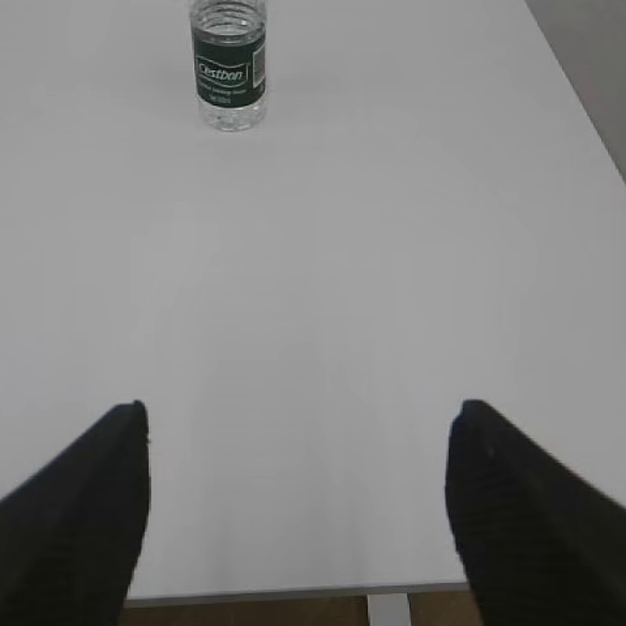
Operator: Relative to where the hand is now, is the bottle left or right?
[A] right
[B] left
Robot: B
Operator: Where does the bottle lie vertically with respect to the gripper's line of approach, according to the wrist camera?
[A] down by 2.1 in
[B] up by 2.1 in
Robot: B
